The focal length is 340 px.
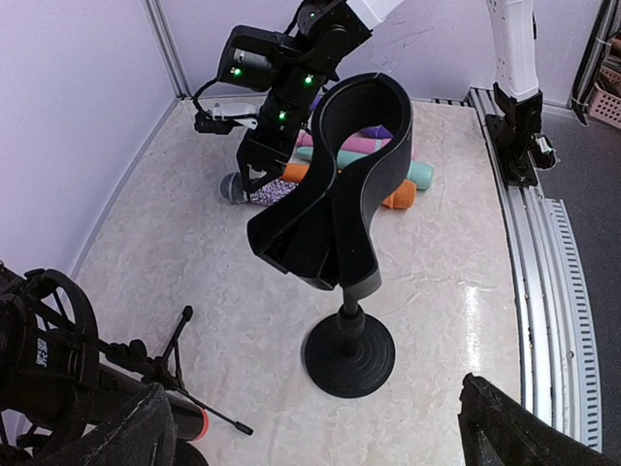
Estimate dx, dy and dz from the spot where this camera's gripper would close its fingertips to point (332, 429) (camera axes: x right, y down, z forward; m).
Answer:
(0.023, 0.175, 0.258)

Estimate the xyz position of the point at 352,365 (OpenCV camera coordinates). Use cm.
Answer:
(4.9, 15.5, 38.3)

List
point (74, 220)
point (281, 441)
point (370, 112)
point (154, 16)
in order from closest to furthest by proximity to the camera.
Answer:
point (370, 112), point (281, 441), point (74, 220), point (154, 16)

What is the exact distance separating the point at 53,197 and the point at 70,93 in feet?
0.617

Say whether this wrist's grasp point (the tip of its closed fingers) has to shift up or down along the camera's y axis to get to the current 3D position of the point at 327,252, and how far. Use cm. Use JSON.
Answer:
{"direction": "up", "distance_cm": 4.4}

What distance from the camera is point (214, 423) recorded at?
1.194 feet

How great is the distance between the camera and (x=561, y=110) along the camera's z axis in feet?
2.104

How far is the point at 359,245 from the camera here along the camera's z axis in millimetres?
121

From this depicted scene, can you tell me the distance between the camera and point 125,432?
0.068 meters

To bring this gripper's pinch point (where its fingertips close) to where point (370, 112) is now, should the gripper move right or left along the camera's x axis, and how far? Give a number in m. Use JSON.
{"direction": "right", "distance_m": 0.027}

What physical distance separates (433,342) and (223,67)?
0.410 meters

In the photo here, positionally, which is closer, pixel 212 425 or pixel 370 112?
pixel 370 112

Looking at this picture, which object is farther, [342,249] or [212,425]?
[212,425]

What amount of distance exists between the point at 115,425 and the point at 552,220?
0.614 meters

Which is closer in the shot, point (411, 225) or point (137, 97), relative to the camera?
point (411, 225)

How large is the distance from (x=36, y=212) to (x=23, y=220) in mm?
30

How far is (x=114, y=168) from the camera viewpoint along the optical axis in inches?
24.61

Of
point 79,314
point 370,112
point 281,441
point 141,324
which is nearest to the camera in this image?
point 79,314

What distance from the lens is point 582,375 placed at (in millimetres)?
333

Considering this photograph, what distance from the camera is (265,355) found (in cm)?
41.1

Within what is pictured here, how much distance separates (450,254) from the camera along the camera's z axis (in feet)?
1.530

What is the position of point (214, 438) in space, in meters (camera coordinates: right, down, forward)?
(-0.117, 0.247, 0.353)

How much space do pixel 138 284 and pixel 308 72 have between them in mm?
395

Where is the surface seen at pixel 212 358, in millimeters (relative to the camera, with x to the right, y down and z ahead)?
(-129, 162, 413)

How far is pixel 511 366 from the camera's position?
14.32 inches

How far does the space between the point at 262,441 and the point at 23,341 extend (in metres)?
0.330

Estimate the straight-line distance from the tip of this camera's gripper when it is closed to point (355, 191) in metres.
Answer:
0.075
